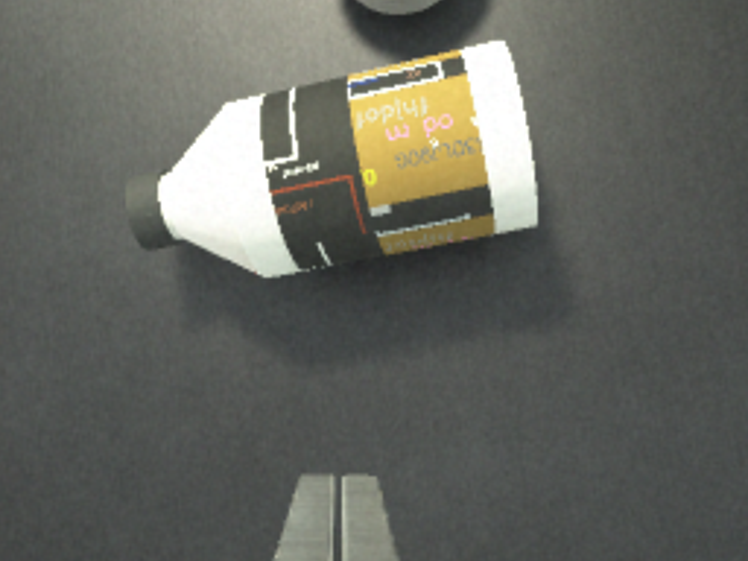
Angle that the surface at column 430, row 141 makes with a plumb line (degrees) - 81°
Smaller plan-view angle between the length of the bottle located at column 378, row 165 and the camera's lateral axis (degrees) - 10°
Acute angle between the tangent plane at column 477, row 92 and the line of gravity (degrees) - 76°
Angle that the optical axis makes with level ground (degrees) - 81°
